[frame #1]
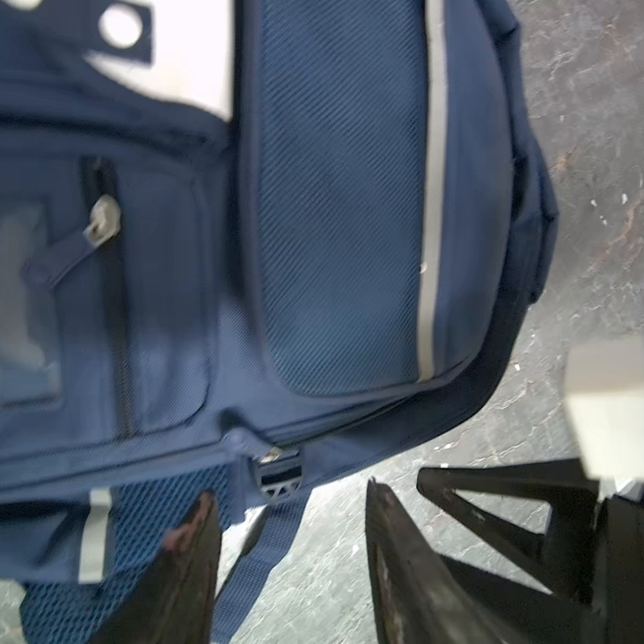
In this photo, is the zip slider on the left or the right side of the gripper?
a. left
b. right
a
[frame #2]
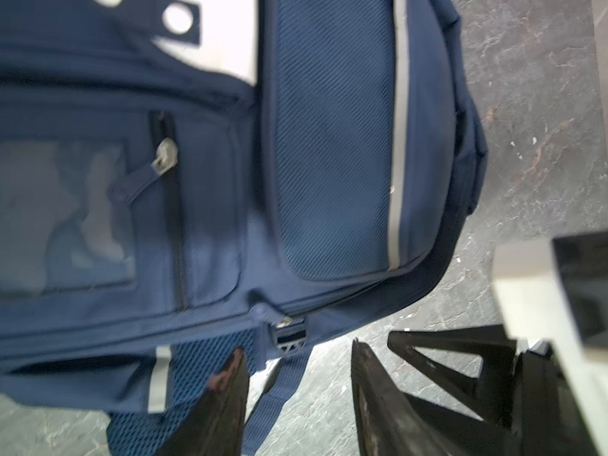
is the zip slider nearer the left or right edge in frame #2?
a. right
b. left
b
